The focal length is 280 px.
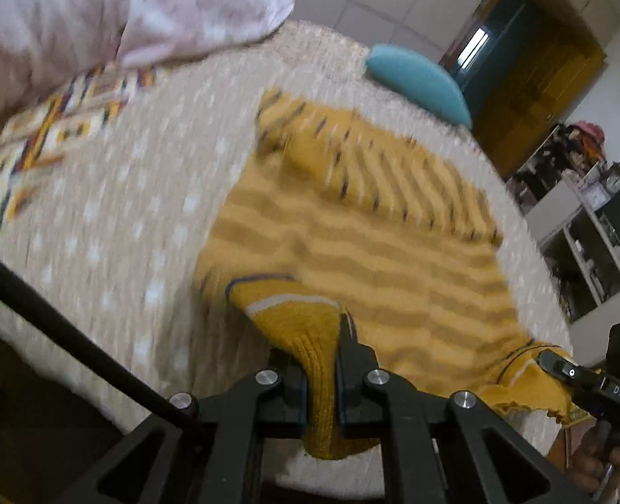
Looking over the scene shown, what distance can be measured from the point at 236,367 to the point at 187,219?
130 mm

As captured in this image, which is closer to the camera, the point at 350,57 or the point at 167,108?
the point at 167,108

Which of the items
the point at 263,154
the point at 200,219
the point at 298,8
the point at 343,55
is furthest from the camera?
the point at 298,8

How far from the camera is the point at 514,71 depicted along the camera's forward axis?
80.32 inches

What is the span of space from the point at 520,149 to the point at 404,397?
3003mm

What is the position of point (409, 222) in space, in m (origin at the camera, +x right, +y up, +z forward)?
(0.121, 0.035, 0.324)

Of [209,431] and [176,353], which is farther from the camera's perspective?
[176,353]

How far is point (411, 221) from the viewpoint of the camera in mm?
326

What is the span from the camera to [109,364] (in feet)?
0.140

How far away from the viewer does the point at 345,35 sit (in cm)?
164.6

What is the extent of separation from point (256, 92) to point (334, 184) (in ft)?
0.838

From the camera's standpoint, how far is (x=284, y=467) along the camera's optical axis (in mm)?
150

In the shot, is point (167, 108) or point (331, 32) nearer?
point (167, 108)

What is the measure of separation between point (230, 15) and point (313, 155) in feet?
1.637

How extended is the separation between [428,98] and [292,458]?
37.89 inches

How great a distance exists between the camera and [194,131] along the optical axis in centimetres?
29.8

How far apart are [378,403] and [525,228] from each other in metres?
0.715

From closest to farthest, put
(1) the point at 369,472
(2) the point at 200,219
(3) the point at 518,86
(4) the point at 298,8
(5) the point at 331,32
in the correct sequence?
(1) the point at 369,472, (2) the point at 200,219, (5) the point at 331,32, (4) the point at 298,8, (3) the point at 518,86

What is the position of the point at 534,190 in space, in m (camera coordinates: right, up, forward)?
(1.877, 0.518, 1.755)

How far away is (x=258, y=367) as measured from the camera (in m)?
0.177

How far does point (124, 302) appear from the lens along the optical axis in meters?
0.161

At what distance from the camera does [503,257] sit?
0.411 meters

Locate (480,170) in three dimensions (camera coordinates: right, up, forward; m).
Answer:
(0.466, 0.224, 0.645)
